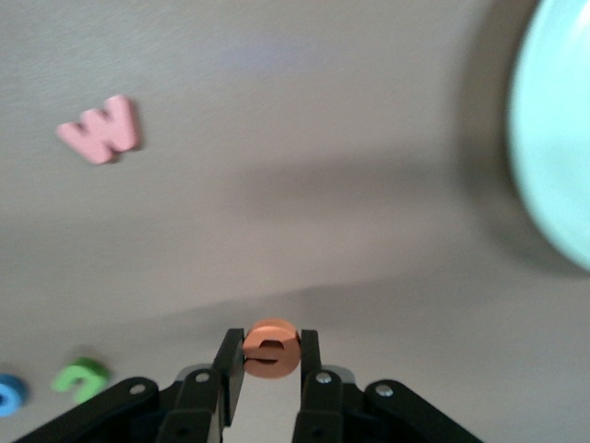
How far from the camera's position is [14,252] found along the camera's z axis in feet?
0.64

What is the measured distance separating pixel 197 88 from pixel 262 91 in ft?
0.10

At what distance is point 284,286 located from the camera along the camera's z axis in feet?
0.68

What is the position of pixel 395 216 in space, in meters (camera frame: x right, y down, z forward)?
(0.055, -0.004, 0.197)

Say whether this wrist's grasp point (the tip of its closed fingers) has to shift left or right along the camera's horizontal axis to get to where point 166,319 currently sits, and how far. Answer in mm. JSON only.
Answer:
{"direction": "left", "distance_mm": 67}

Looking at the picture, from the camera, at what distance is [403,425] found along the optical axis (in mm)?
95

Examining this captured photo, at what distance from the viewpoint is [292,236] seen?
0.652ft

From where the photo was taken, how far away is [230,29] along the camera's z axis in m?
0.17

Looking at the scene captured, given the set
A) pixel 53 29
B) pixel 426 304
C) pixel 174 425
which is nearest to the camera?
pixel 174 425

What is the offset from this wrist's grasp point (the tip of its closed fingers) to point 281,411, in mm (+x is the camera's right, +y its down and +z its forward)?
(1, 64, 69)

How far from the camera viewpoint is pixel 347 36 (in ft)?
0.56

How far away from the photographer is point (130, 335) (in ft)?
0.70

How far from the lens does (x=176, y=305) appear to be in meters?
0.21

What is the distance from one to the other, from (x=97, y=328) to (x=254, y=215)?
0.12m

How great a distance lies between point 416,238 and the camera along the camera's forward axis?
0.20m

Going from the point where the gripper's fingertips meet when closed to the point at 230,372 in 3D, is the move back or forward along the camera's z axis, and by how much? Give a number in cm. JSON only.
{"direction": "back", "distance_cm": 3.6}

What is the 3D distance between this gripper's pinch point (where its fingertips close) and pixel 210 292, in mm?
61

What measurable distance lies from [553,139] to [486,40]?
6.2 cm

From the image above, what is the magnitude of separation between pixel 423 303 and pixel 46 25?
24.3cm

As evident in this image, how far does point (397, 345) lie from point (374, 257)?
6.2cm

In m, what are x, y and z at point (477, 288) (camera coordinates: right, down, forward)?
(0.108, 0.039, 0.212)

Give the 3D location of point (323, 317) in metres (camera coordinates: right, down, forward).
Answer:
(0.015, 0.057, 0.214)

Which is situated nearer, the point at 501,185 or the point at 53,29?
the point at 53,29

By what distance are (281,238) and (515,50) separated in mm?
152

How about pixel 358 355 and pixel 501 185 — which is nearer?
pixel 501 185

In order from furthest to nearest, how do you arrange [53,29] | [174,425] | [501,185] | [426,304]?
[426,304], [501,185], [53,29], [174,425]

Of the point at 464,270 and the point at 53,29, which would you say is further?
the point at 464,270
